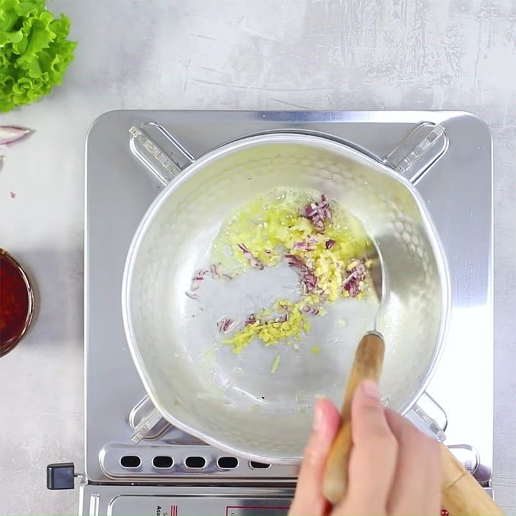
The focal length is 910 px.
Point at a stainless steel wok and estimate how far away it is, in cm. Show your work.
Location: (300, 375)
Edges: (137, 367), (426, 215)
Span in pixels = √((426 − 137)² + (367 − 215)²) = 327 px
Actual span ≈ 21.9 cm
Depth = focal length × actual span ÷ span in pixels = 910 × 21.9 ÷ 327 = 60.9 cm
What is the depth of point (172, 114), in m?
0.621
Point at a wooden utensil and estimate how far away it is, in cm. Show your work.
Location: (343, 437)
Edges: (329, 500), (374, 333)
Span in pixels = √((374 − 329)² + (500 − 333)²) = 173 px
Actual span ≈ 8.8 cm
Depth = focal length × actual span ÷ span in pixels = 910 × 8.8 ÷ 173 = 46.3 cm
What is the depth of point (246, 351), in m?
0.638
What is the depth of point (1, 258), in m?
0.610
